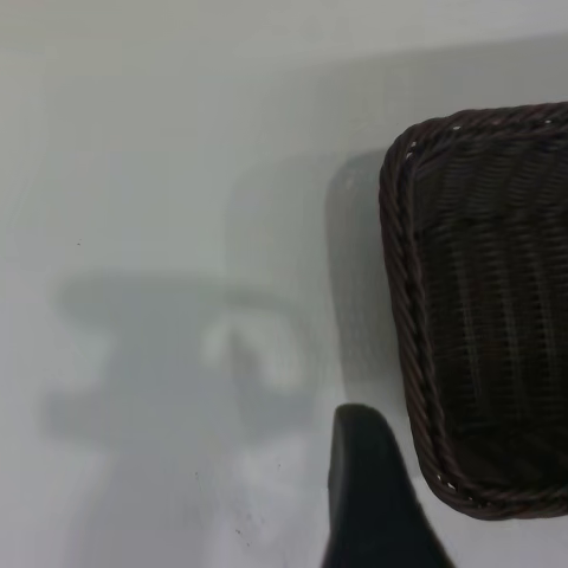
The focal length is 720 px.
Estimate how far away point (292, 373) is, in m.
0.448
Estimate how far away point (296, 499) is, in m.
0.441
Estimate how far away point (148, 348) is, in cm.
44.7
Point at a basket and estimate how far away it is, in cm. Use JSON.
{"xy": [477, 192], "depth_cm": 42.5}
